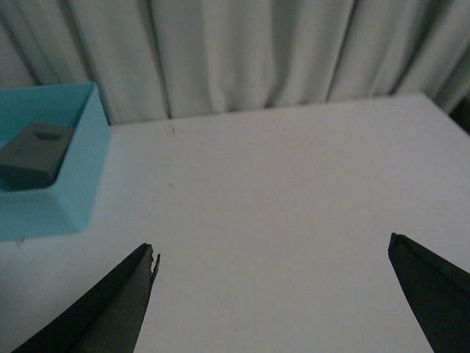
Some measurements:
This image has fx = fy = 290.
hand lateral shift for the blue box near column 57, row 209: Left: 22.5 cm
camera-to-blue box near column 57, row 209 distance: 35.3 cm
